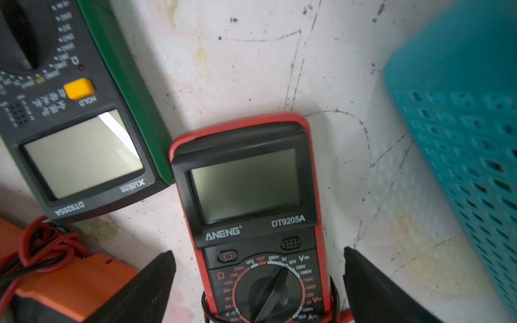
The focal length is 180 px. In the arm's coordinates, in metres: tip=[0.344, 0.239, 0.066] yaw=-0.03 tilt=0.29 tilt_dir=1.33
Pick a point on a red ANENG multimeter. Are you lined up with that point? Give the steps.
Red ANENG multimeter: pixel (251, 192)
Spot straight below the gripper: (255, 242)
Gap right in the image: about -0.003 m
Gap up in the image: about 0.030 m
Image right, in the arm's axes = (cos(yaw), sin(yaw)) = (cos(-0.03), sin(-0.03)) = (1.000, -0.030)
Image up, in the arm's axes = (-sin(yaw), cos(yaw)) = (0.030, 1.000)
Move = gap right * image right + gap up * image up = -0.003 * (1.000, -0.030) + 0.030 * (0.030, 1.000) = (-0.002, 0.030) m
New position = tip + move = (0.344, 0.239) + (-0.002, 0.030) = (0.342, 0.269) m
Distance to move = sqrt((-0.002)^2 + 0.030^2) = 0.030 m
Lined up (within 0.02 m)? 0.030 >= 0.02, so no
